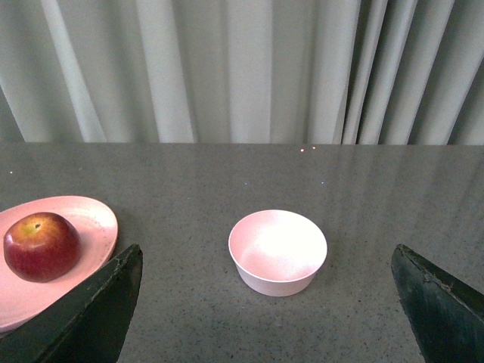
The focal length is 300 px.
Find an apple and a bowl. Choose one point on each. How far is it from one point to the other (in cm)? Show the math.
Apple: pixel (42, 243), depth ≈ 35.5 cm
Bowl: pixel (277, 249), depth ≈ 42.5 cm
Difference in the image plane ≈ 28.9 cm
Depth difference = 42.5 - 35.5 = 7.0 cm
Total distance = sqrt(difference in the image plane^2 + depth difference^2) = sqrt(28.9^2 + 7.0^2) = 29.7 cm
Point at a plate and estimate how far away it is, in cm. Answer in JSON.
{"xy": [24, 299], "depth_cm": 35.3}
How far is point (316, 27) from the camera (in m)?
0.579
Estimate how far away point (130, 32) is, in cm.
62.0
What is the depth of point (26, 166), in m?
0.640
